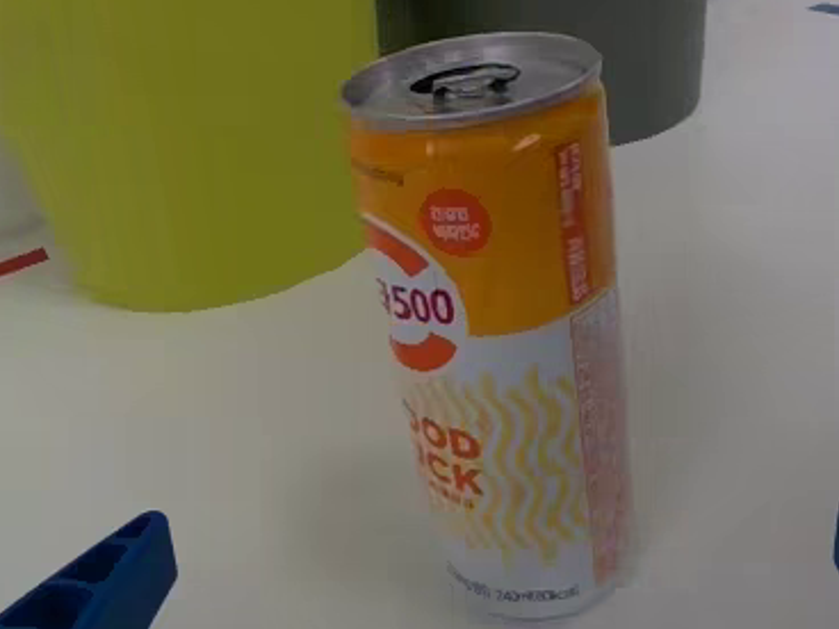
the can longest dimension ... 13.5 centimetres
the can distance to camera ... 17.4 centimetres
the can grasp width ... 4.8 centimetres
